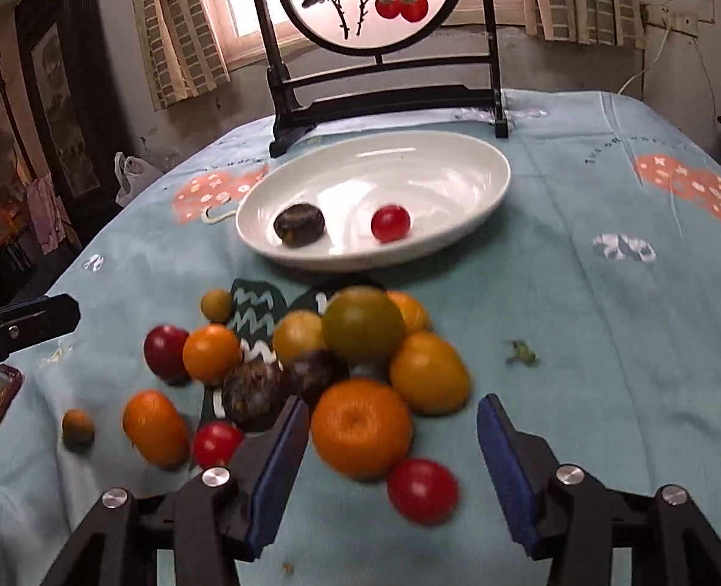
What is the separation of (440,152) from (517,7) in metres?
0.862

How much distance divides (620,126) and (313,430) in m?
0.546

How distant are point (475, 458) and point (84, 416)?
10.57 inches

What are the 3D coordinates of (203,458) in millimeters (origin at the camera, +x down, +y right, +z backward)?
(82, -82, -166)

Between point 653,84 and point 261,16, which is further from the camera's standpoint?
point 653,84

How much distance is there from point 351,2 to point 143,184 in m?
1.013

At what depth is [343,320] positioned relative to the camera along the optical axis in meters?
0.173

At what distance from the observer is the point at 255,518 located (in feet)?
0.217

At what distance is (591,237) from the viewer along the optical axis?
0.237m

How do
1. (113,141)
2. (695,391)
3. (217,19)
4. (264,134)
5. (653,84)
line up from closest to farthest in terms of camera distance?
1. (695,391)
2. (264,134)
3. (653,84)
4. (217,19)
5. (113,141)

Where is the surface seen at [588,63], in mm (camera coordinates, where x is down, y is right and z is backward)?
(-707, 661, -812)

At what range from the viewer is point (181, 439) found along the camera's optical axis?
182 mm

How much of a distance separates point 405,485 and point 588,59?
4.005ft

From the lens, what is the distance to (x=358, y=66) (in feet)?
1.655

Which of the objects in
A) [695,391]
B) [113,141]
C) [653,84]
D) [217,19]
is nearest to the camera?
[695,391]

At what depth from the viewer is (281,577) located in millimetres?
130

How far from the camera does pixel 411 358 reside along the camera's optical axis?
17.3 cm

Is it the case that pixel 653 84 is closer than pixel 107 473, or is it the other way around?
pixel 107 473

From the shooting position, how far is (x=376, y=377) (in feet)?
0.617

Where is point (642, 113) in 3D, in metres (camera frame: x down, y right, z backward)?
(-0.305, 0.452, -0.431)

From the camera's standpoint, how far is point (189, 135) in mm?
1362

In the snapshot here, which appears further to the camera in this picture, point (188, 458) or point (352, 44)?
point (352, 44)

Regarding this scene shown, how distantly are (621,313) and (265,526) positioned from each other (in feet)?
0.725
